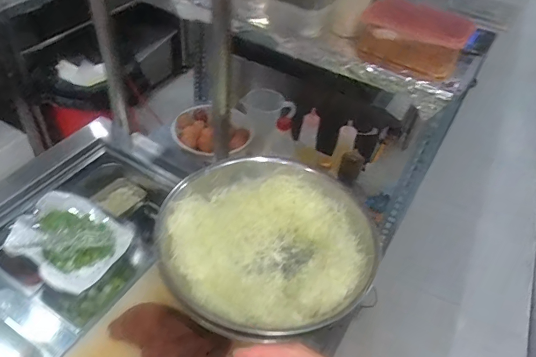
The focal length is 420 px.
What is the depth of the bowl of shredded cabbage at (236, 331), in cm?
73.2
